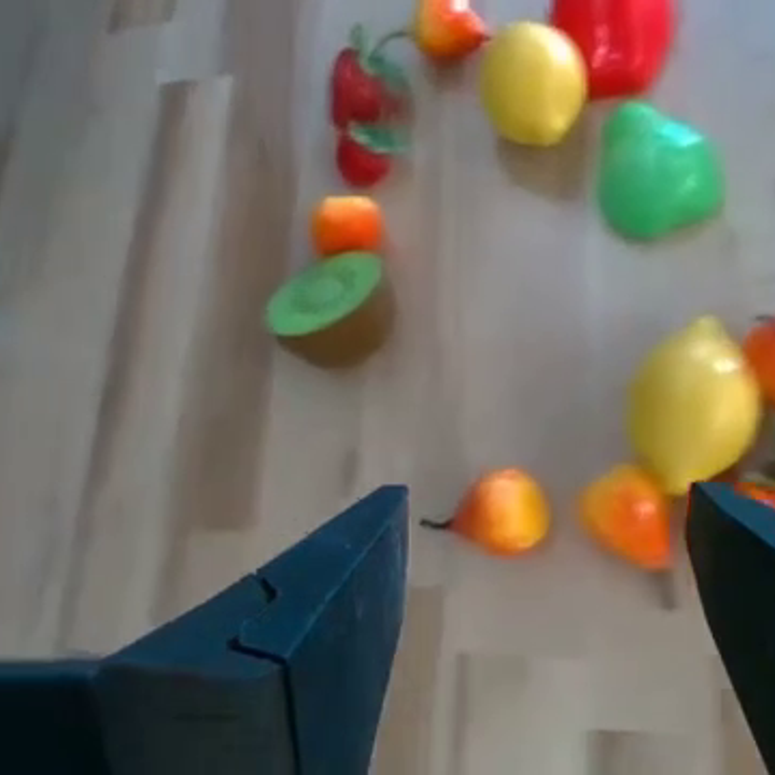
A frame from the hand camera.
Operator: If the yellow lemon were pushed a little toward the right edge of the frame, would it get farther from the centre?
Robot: yes
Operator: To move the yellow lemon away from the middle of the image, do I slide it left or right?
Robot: right
